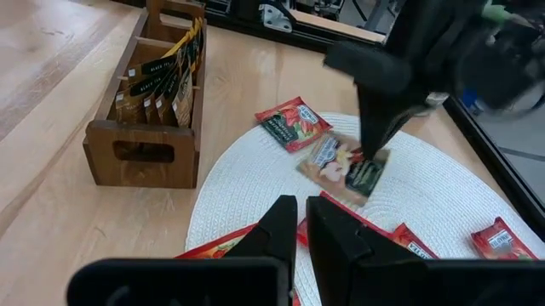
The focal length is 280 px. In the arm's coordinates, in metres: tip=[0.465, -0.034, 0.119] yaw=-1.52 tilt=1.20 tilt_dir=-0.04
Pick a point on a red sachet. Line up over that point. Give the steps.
Red sachet: pixel (498, 245)
Going straight down, the gripper lands at: (250, 303)
Error right in the image ≈ 0.243 m
Error up in the image ≈ 0.071 m
Image right, in the arm's axes = (cos(yaw), sin(yaw)) = (cos(-1.52), sin(-1.52)) = (0.051, -0.999)
Image up, in the arm's axes = (-sin(yaw), cos(yaw)) = (0.999, 0.051)
Move = error right × image right + error up × image up = 0.243 × (0.051, -0.999) + 0.071 × (0.999, 0.051) = (0.083, -0.239) m
New position = tip + move = (0.465, -0.034) + (0.083, -0.239) = (0.548, -0.273) m
Length of the move = √(0.083² + (-0.239)²) = 0.253 m
Lined up to begin with (within 0.02 m)? 0.253 ≥ 0.02, so no
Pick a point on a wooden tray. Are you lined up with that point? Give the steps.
Wooden tray: pixel (167, 170)
Going straight down, the gripper lands at: (250, 303)
Error right in the image ≈ -0.077 m
Error up in the image ≈ 0.082 m
Image right, in the arm's axes = (cos(yaw), sin(yaw)) = (cos(-1.52), sin(-1.52)) = (0.051, -0.999)
Image up, in the arm's axes = (-sin(yaw), cos(yaw)) = (0.999, 0.051)
Move = error right × image right + error up × image up = -0.077 × (0.051, -0.999) + 0.082 × (0.999, 0.051) = (0.078, 0.081) m
New position = tip + move = (0.465, -0.034) + (0.078, 0.081) = (0.543, 0.047) m
Length of the move = √(0.078² + 0.081²) = 0.112 m
Lined up (within 0.02 m)? 0.112 ≥ 0.02, so no
